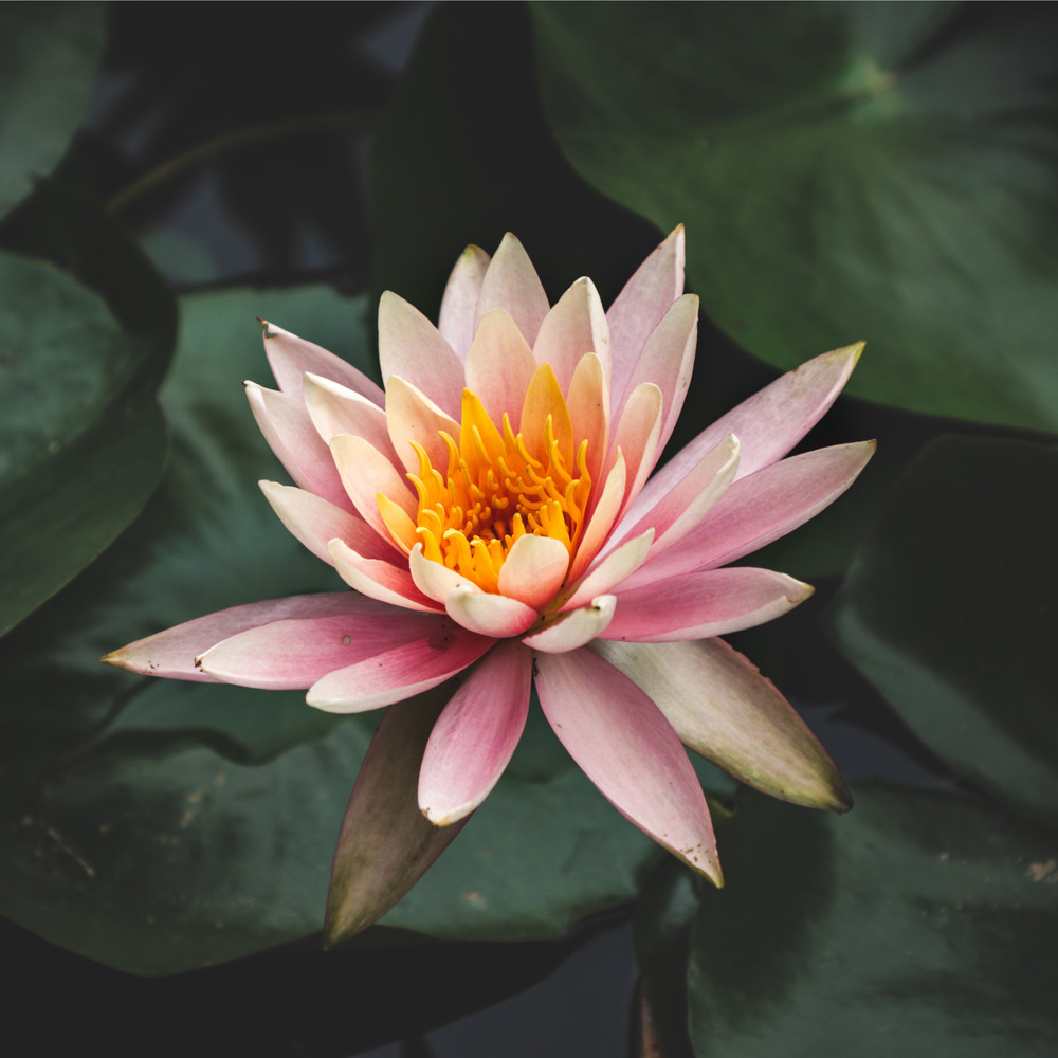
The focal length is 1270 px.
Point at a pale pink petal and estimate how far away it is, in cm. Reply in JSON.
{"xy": [223, 625], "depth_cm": 21.0}
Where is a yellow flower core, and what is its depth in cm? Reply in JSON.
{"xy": [504, 484], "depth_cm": 22.1}
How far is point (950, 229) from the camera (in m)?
0.28
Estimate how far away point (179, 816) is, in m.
0.25
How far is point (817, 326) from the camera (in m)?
0.27
